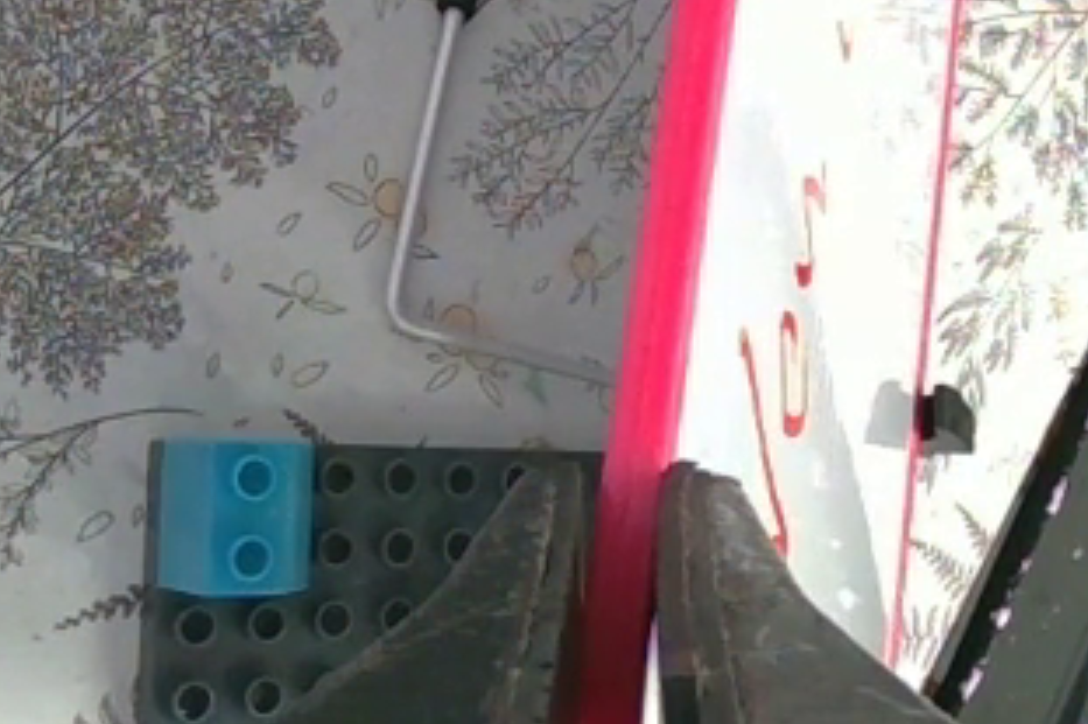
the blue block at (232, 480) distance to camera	31 centimeters
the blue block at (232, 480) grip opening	3 centimeters
